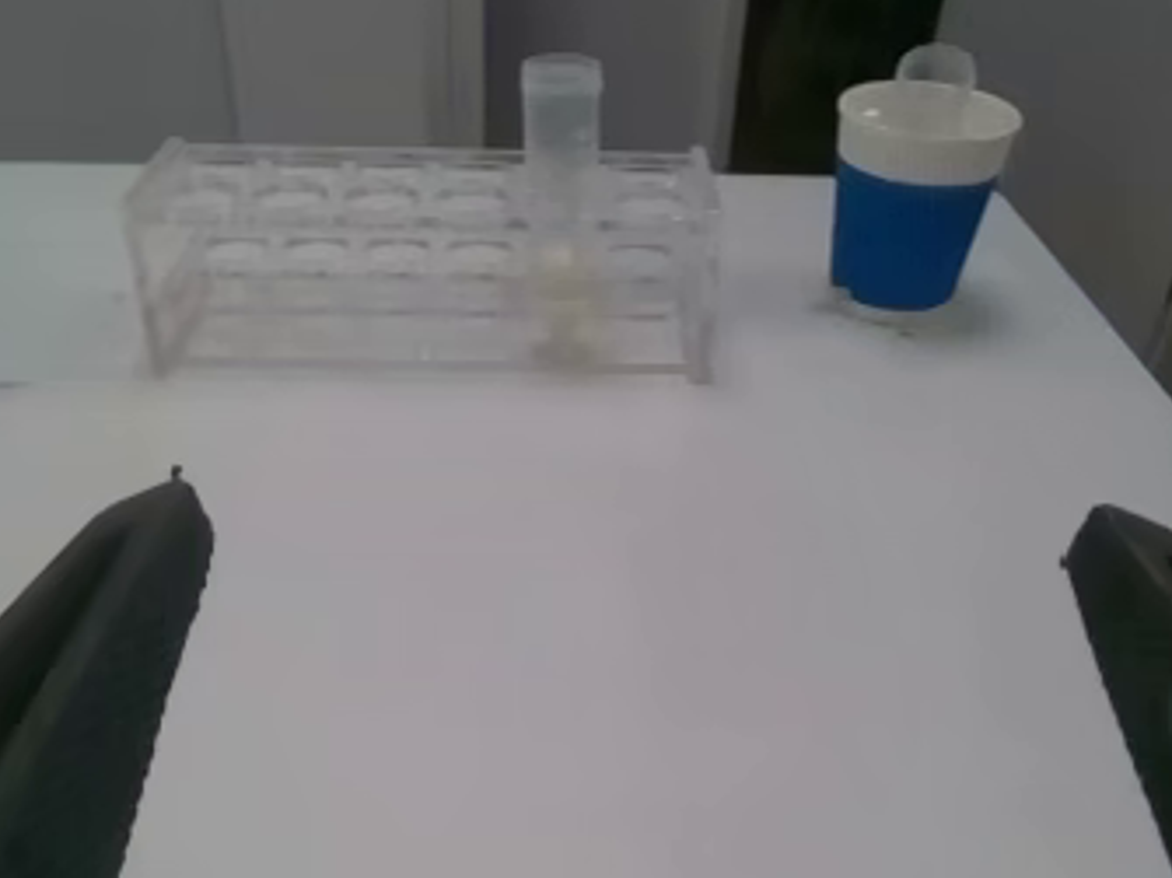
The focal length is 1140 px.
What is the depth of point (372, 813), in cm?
30.7
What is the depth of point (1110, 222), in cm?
152.9
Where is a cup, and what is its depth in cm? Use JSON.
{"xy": [928, 131], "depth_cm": 48.5}
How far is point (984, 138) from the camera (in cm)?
47.9
